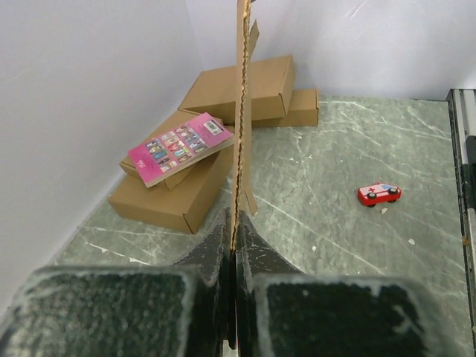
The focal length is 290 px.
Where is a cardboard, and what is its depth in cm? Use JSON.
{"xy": [303, 114], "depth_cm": 70.7}
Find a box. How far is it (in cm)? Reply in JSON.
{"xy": [212, 94], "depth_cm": 71.1}
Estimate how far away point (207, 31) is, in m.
0.87
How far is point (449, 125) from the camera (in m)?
0.65
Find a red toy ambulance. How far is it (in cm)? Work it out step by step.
Position in the image: (381, 193)
Opposite edges: (358, 197), (400, 189)
Apparent size = √((400 - 358)² + (197 - 189)²) = 43 px
True size ≈ 7.4 cm
Depth = focal length × true size / apparent size = 290 × 7.4 / 43 = 49.9 cm
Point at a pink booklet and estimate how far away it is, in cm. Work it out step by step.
Position in the image: (201, 137)
Opposite edges: (137, 170), (221, 125)
Apparent size = √((221 - 137)² + (170 - 125)²) = 95 px
True size ≈ 19.6 cm
Depth = focal length × true size / apparent size = 290 × 19.6 / 95 = 59.8 cm
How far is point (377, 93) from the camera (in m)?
0.81
